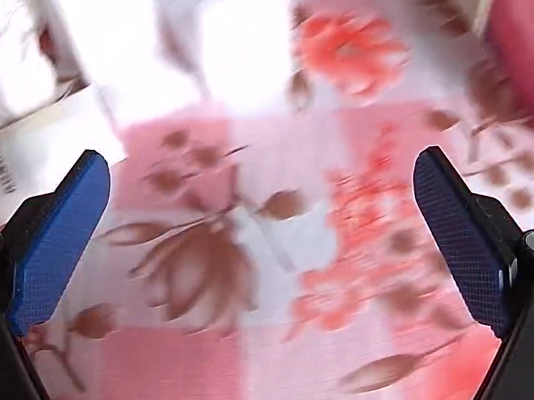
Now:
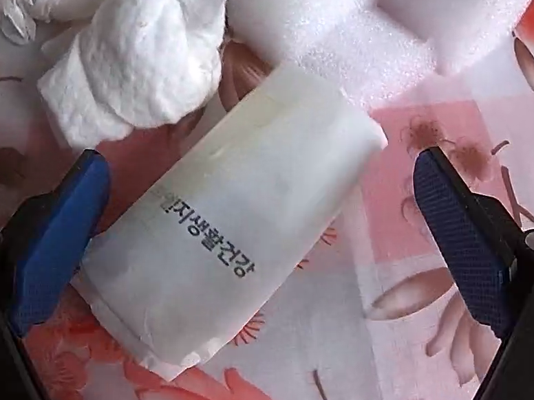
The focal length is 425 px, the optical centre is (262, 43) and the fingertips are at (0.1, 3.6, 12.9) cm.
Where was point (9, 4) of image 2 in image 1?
out of view
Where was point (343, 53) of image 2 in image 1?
[125, 84]
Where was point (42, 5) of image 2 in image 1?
out of view
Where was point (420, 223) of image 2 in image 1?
[148, 193]
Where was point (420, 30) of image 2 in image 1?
[191, 68]
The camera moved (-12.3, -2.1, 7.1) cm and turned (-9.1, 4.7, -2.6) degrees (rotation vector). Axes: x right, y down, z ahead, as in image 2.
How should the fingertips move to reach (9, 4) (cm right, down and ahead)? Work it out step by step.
Match in image 1: out of view, so can't triangulate
Depth ~ 13.6 cm
Right of the camera ~ -9.3 cm
Down from the camera ~ -1.4 cm
Offset = (right, down, depth) - fingertips = (-9.3, -1.4, 13.6) - (0.1, 3.6, 12.9) = (-9.4, -5.0, 0.7) cm
Would the fingertips close on that exact spot? no
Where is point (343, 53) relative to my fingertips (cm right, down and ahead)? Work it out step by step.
Match in image 1: (125, 84)
Lens distortion: small
Without the rotation = (125, 84) rotated by (9.1, -4.7, 2.6) degrees = (85, 9)
Parallax in x = 85 - 343 = -258 px
Pixels from centre = 85 - 262 = -177 px
Depth = (focal length * move right - pixels from centre * move ahead) / parallax = (425 * (-12.3) - (-177) * 7.1) / (-258) = (-5227.5 - (-1256.7)) / (-258) = -3970.8 / (-258) = 15.4 cm
Right of the camera = (x - centre x) * depth / focal length = (343 - 262) * 15.4 / 425 = 2.9 cm
Down from the camera = (y - centre y) * depth / focal length = (53 - 43) * 15.4 / 425 = 0.4 cm
Offset = (right, down, depth) - fingertips = (2.9, 0.4, 15.4) - (0.1, 3.6, 12.9) = (2.8, -3.2, 2.5) cm
Would the fingertips close on that exact spot? no
